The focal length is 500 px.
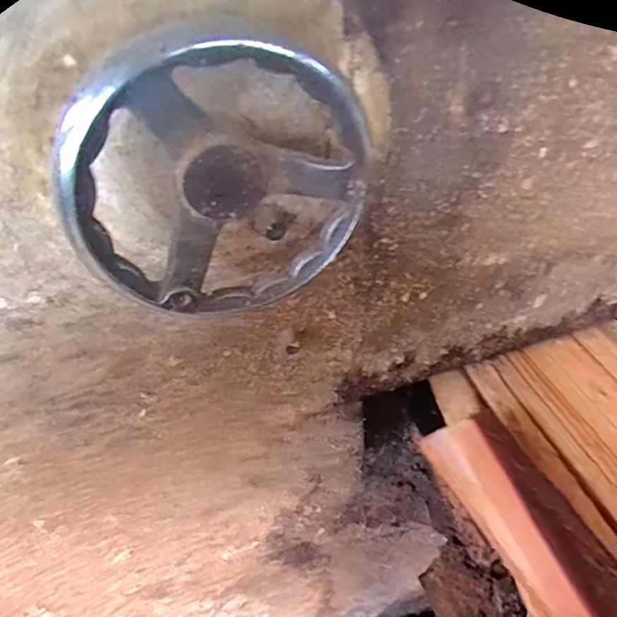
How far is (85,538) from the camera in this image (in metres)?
0.520

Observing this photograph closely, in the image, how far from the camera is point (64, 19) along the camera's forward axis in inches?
9.38

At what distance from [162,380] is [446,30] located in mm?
324

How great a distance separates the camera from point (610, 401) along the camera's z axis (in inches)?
20.09

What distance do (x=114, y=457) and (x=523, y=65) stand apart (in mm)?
454

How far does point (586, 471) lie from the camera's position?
460 millimetres

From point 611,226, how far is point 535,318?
11.2cm

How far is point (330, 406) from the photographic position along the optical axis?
512 millimetres

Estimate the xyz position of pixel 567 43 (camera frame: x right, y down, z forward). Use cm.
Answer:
(17.0, -17.4, 32.9)

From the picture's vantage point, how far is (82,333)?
1.196ft

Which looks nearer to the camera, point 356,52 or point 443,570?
point 356,52

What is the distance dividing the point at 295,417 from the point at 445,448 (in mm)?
148

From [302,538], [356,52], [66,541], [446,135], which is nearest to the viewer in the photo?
[356,52]

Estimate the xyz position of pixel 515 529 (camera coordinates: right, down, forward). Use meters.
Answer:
(0.166, 0.177, 0.403)

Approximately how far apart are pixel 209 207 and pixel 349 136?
0.089m

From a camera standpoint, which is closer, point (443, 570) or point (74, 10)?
point (74, 10)

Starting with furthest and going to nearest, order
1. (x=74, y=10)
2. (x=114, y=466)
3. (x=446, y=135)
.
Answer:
(x=114, y=466)
(x=446, y=135)
(x=74, y=10)

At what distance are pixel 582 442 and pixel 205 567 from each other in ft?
1.573

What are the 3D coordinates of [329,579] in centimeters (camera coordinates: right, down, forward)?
(3.5, 45.0, 83.2)

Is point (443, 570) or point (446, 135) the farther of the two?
point (443, 570)

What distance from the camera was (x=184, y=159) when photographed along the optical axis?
0.863ft

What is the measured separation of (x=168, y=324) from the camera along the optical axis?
1.252 feet

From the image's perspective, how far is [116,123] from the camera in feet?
0.895
